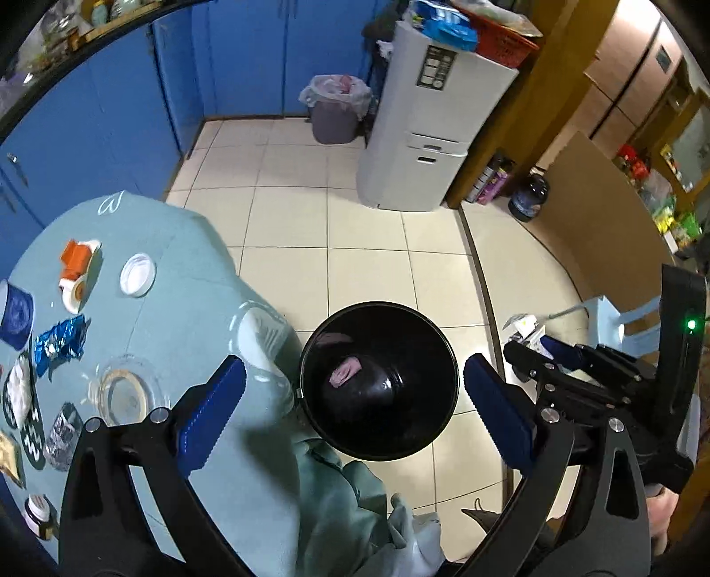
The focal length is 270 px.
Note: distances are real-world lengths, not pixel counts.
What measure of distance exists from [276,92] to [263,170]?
478 millimetres

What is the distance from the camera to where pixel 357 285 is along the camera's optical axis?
908 millimetres

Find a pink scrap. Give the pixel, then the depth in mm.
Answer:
(346, 372), 554 mm

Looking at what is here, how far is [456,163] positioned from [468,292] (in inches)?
18.81

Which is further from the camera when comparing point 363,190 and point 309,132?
point 309,132

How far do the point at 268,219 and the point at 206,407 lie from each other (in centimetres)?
97.0

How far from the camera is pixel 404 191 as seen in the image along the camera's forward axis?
98.5cm

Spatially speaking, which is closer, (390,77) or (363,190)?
(390,77)

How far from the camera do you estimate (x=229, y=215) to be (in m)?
0.943

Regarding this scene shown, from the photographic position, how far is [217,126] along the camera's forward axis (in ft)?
3.835

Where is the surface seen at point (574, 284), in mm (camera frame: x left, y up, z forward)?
(-1126, 7, 1066)

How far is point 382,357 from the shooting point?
56.5cm

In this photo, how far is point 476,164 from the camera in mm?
899

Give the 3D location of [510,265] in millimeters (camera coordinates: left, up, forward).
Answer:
(-657, 84, 1019)

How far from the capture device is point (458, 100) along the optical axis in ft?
2.010

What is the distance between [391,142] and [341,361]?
67.8 cm

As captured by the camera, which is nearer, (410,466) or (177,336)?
(177,336)

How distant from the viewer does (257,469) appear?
0.508ft
